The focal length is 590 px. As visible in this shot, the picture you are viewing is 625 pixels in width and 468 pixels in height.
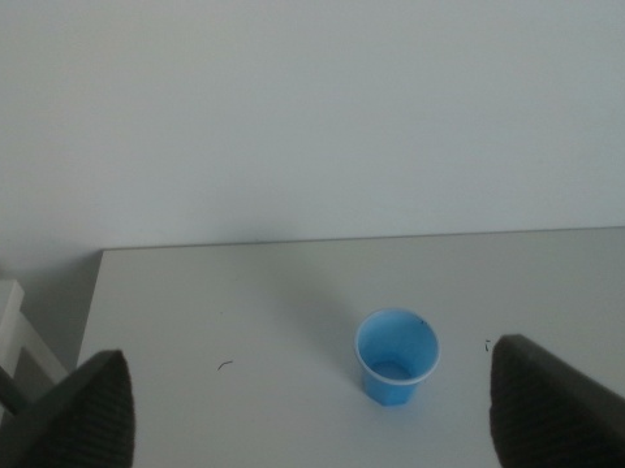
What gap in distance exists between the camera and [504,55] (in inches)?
18.94

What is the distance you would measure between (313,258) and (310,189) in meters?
0.091

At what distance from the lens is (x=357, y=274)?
0.637 metres

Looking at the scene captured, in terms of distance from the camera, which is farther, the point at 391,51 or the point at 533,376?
the point at 391,51

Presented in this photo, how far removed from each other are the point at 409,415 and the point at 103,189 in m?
0.368

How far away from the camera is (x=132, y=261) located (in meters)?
0.661

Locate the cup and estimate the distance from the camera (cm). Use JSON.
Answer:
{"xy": [396, 356], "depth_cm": 55.2}

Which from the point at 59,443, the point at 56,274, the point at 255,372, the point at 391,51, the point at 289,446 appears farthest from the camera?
the point at 56,274

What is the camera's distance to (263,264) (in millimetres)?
651

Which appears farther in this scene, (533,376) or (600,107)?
(600,107)

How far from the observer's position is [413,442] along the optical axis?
0.517m

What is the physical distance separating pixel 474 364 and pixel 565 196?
205 mm

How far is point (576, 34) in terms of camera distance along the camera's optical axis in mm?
469

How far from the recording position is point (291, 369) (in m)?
0.567

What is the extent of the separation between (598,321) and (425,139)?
25.3 centimetres

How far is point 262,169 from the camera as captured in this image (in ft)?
1.886

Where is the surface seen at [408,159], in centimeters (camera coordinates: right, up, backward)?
(9.2, 7.2, -56.9)

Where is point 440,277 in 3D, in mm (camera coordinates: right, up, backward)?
(137, -47, -630)
